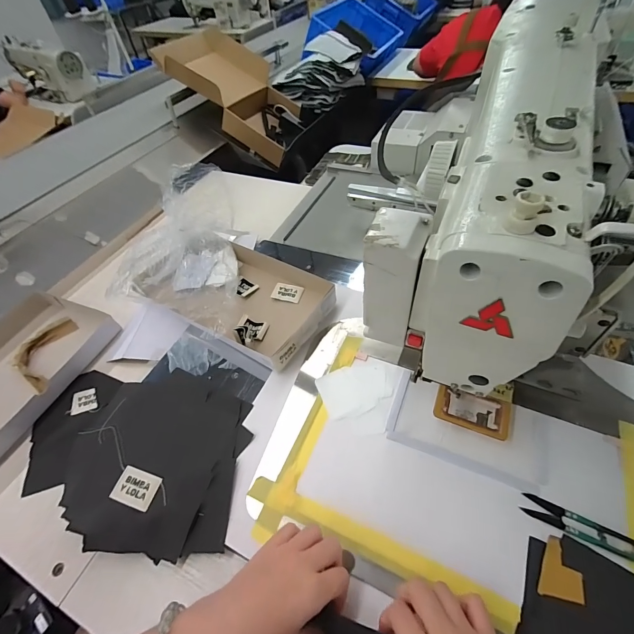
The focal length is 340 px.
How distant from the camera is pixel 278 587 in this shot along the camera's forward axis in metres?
0.265

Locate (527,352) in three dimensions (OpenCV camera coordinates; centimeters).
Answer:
(16.6, 2.8, 26.5)

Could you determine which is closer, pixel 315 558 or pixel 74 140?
pixel 315 558

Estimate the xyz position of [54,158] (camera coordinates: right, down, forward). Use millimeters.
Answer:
(-1005, -608, 1288)

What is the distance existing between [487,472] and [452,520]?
0.215 feet

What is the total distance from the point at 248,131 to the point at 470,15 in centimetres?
87.1

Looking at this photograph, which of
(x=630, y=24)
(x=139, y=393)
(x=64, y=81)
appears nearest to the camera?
(x=139, y=393)

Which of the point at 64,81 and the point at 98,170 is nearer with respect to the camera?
the point at 98,170

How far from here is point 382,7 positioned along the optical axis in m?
2.024

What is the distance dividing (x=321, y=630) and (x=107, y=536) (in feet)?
0.785

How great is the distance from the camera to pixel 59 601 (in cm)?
34.5

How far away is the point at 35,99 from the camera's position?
1934 mm

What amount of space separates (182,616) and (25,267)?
3.175 ft

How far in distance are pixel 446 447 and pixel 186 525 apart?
30.1 centimetres

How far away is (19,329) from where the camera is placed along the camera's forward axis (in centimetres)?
59.0

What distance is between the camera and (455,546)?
0.338 meters

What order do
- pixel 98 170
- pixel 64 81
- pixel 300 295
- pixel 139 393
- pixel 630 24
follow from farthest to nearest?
pixel 64 81 → pixel 630 24 → pixel 98 170 → pixel 300 295 → pixel 139 393

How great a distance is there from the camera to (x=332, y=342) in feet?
1.626

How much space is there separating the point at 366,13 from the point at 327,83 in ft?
2.718

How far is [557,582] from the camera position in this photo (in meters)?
0.306

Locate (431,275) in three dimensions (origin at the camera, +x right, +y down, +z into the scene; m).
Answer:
(0.087, -0.032, 0.254)

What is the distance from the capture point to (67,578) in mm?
358

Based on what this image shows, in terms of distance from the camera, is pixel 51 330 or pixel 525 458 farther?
pixel 51 330
